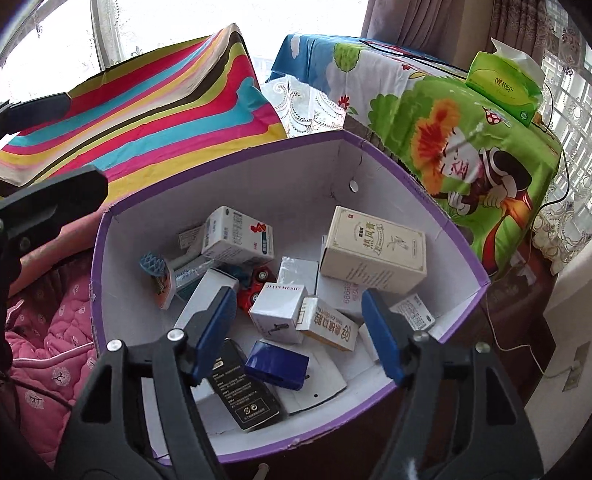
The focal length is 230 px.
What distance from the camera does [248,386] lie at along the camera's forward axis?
16.2cm

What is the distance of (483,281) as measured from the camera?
0.140 meters

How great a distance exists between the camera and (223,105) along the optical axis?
318 millimetres

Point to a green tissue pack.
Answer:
(505, 86)

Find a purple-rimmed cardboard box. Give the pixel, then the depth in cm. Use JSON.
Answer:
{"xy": [408, 184], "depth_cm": 20.5}

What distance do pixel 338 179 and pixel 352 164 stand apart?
0.125ft

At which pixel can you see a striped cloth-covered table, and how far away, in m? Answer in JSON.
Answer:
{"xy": [155, 110], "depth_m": 0.351}

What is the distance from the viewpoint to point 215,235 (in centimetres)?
20.3

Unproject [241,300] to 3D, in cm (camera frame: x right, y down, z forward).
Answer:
(-5.4, 6.0, 21.8)

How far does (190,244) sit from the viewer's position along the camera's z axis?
24.7cm

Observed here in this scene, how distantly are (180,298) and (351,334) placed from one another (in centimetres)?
18.3

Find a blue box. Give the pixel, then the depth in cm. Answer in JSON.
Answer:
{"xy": [277, 364], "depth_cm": 15.6}

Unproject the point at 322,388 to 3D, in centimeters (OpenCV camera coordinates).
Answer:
(2.4, 13.4, 17.4)

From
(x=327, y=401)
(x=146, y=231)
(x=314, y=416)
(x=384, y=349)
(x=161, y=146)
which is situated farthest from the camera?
(x=161, y=146)

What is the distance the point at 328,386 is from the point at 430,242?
0.166 m

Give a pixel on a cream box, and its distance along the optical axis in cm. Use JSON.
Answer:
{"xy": [374, 249], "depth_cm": 18.6}

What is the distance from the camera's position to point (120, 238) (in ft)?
0.629

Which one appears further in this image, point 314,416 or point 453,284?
point 453,284

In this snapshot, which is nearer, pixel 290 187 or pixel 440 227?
pixel 440 227

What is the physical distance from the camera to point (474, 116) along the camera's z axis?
6.52 inches

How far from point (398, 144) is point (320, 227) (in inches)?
6.81

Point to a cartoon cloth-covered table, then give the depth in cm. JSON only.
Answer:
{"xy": [464, 147], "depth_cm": 19.6}

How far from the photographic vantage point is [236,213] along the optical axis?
218mm
